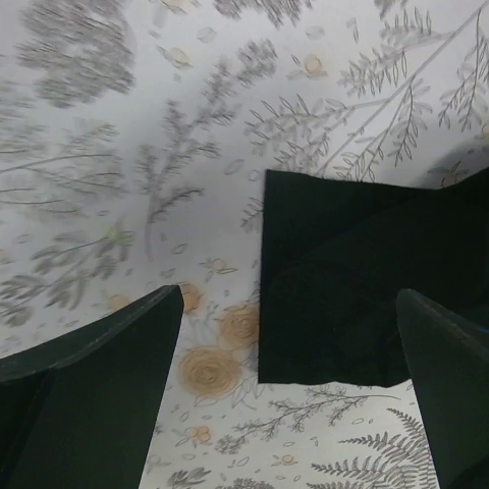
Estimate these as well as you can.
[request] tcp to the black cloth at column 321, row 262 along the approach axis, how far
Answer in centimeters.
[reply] 5.8
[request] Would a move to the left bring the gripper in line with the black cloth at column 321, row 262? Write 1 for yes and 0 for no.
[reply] 0
